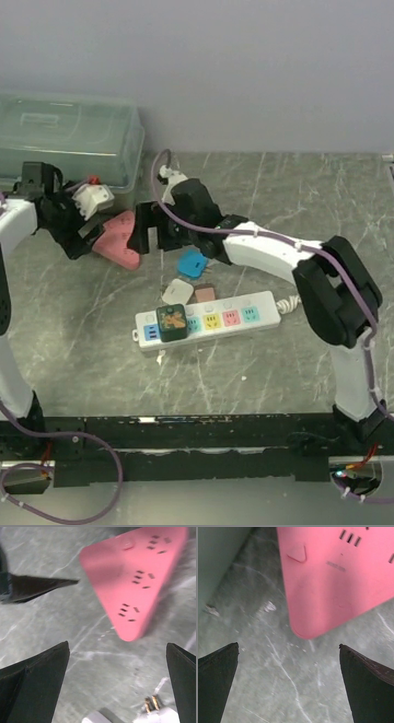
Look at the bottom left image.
The white plug @ (x=165, y=713) is located 5 inches from the end effector's fingertips.
